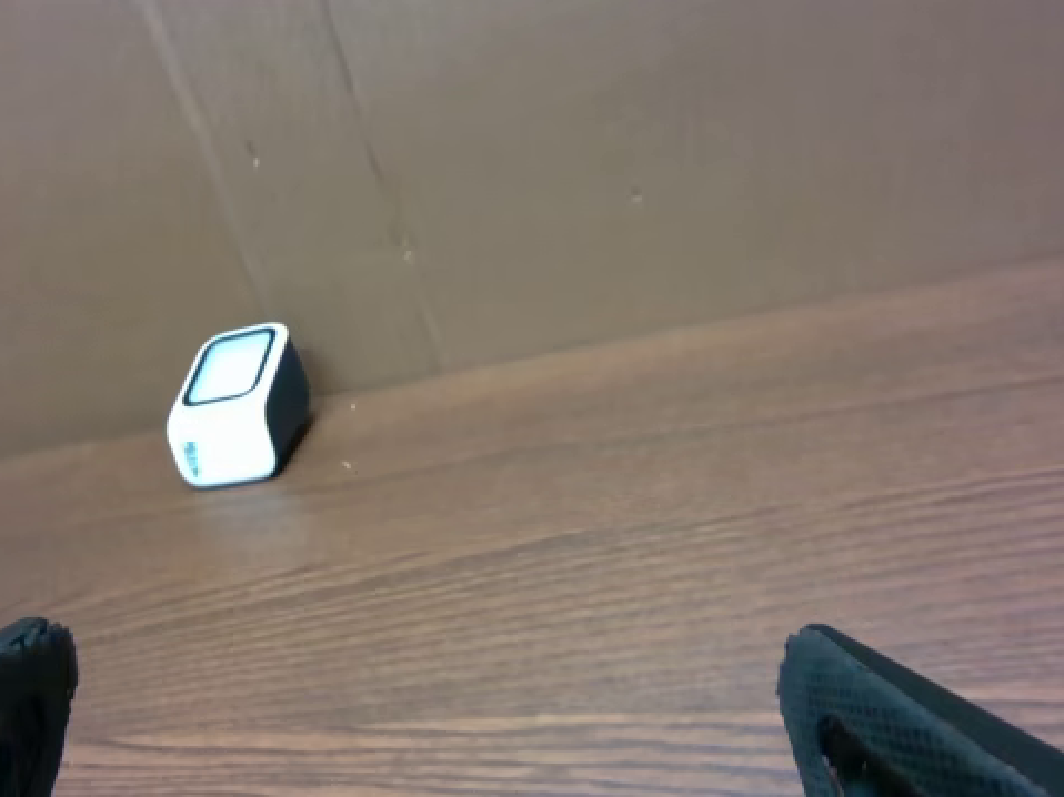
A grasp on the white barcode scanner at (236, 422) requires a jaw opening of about 11.7cm.
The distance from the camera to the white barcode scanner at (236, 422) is 55.5cm.
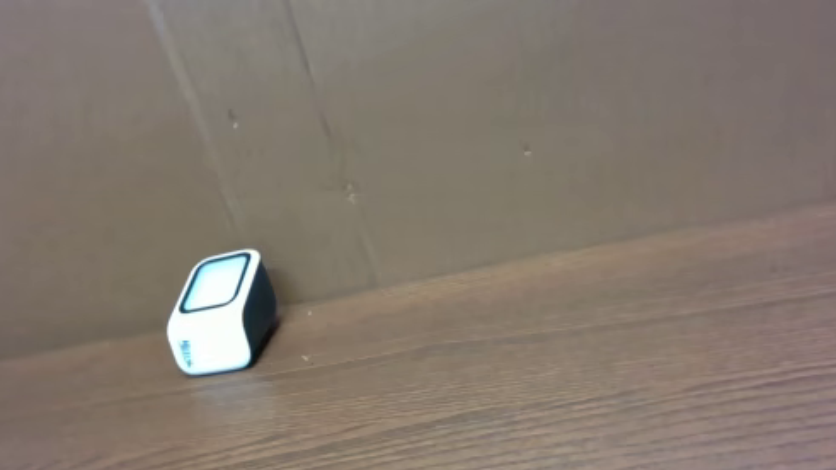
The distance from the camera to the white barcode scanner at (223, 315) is 55.8cm.
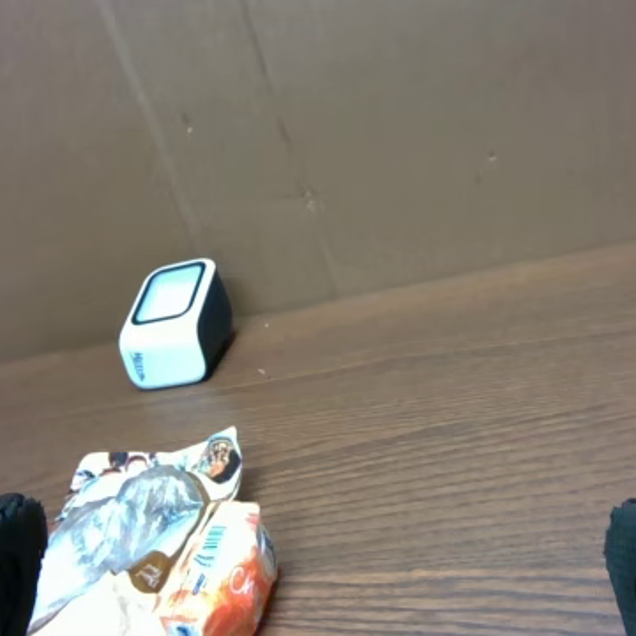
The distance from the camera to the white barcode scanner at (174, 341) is 55.5cm.
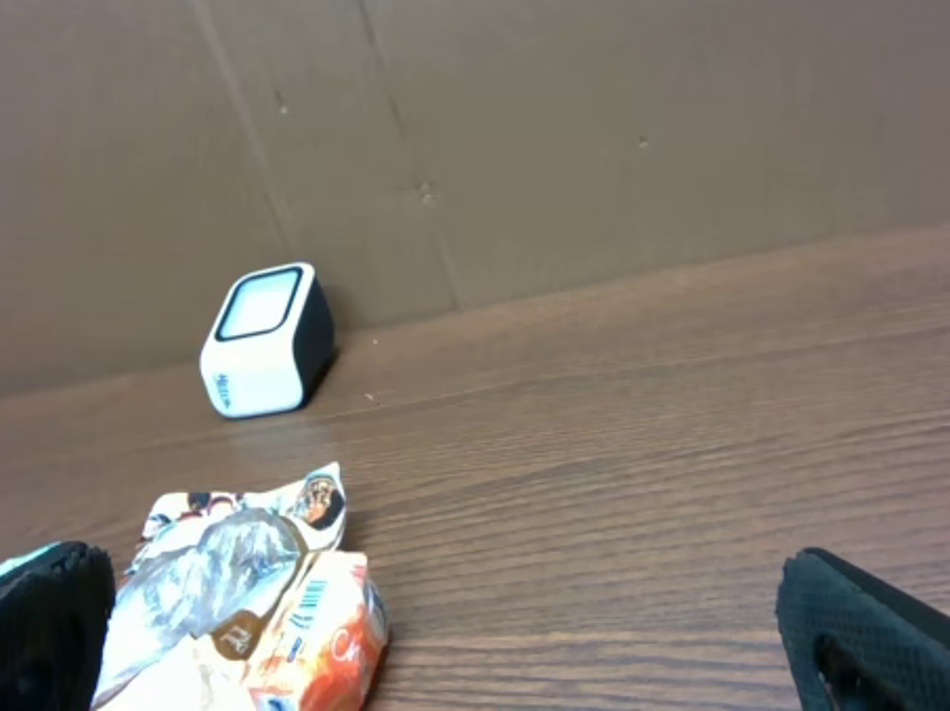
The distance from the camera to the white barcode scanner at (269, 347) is 55.7cm.
